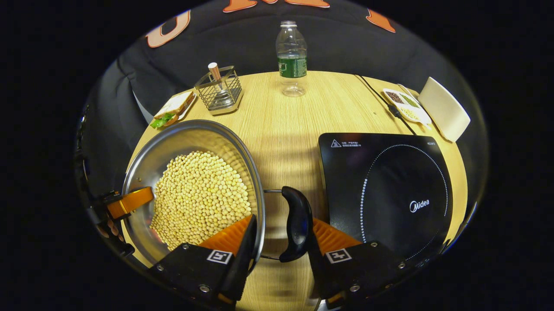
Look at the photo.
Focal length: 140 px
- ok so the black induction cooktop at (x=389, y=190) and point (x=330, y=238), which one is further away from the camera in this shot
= black induction cooktop at (x=389, y=190)
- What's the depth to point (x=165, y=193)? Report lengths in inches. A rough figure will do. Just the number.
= 7
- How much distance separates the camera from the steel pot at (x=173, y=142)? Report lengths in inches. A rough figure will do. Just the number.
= 7
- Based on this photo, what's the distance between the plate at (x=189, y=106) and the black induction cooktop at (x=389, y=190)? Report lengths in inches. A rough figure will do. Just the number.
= 19
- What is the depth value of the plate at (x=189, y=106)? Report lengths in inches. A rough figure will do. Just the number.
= 12
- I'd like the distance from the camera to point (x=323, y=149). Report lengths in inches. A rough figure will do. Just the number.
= 7
